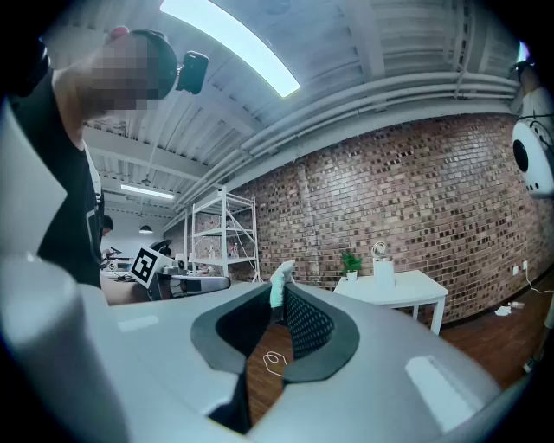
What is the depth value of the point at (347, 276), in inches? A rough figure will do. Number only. 44
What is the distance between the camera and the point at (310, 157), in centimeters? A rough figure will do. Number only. 167
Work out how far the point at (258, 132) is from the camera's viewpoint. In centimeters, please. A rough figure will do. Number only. 159
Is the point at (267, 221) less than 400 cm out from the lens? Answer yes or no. Yes
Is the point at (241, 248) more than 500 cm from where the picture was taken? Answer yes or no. No
